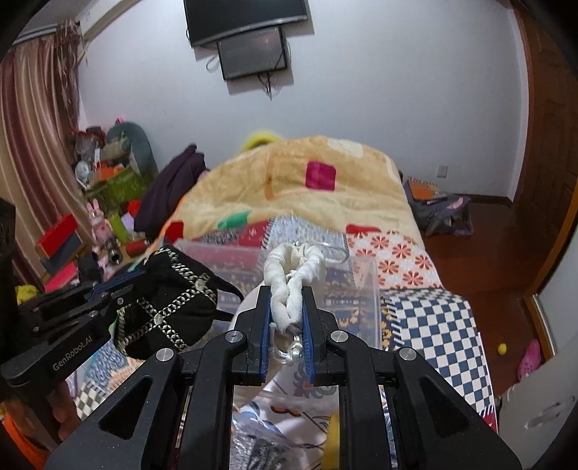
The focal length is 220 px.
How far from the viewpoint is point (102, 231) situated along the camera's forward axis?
0.849m

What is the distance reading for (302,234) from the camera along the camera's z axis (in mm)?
427

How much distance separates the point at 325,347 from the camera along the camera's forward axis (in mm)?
75

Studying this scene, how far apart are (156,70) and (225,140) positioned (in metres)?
0.808

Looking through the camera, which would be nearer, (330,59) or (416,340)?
(416,340)

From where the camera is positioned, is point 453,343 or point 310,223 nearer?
point 453,343

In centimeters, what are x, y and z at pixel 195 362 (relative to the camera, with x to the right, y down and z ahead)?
(-3.1, 4.4, 6.7)

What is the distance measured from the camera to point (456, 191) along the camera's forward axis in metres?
1.332

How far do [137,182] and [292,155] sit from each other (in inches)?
54.68

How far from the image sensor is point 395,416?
5.1 cm

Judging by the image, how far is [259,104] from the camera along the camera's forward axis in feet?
3.994

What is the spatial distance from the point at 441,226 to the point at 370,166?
2.701 feet

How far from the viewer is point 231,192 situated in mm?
662

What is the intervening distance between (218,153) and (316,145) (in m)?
1.051

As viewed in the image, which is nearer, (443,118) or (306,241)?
(306,241)

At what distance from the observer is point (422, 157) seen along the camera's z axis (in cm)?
124.7

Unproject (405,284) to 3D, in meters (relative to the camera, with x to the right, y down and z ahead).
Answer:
(0.210, 0.076, 0.335)

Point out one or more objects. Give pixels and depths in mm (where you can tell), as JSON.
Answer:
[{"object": "white drawstring bag", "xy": [292, 274]}, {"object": "patchwork sheet", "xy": [433, 318], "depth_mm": 228}]
